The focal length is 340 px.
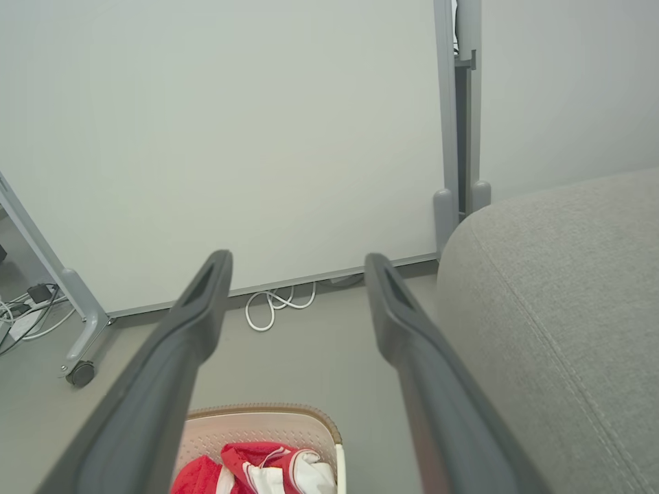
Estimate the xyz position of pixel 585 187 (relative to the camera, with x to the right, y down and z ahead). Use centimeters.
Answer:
(31.8, -7.4, 43.3)

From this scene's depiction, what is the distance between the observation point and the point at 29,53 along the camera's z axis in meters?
0.56

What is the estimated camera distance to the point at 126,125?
64.4 cm

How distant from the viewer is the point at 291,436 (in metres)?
0.50

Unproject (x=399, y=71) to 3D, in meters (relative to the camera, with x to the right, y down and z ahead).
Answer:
(0.129, -0.325, 0.626)

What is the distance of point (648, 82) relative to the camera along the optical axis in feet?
2.12

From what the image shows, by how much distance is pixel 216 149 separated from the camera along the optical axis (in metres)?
0.68

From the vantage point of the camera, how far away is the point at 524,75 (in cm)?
63.8

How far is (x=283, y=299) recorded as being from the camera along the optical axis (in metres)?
0.93

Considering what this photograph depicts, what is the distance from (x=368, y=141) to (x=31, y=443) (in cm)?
98.5

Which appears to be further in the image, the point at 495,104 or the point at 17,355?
the point at 17,355

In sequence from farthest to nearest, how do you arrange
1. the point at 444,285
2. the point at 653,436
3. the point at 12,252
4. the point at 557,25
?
the point at 12,252 > the point at 557,25 > the point at 444,285 > the point at 653,436

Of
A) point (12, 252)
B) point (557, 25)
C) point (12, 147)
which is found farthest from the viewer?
point (12, 252)

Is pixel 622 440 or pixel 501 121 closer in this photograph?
pixel 622 440

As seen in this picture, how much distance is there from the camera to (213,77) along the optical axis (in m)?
0.61

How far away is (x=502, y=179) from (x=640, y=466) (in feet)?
2.14

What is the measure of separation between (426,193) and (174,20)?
597mm

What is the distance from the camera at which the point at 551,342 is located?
0.903 ft

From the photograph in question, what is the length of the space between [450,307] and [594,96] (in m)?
0.55

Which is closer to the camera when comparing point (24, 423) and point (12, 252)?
point (24, 423)

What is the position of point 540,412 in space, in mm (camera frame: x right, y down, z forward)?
(158, 125, 260)

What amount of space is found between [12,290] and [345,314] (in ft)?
5.06

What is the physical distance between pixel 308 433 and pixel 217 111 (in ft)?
1.94
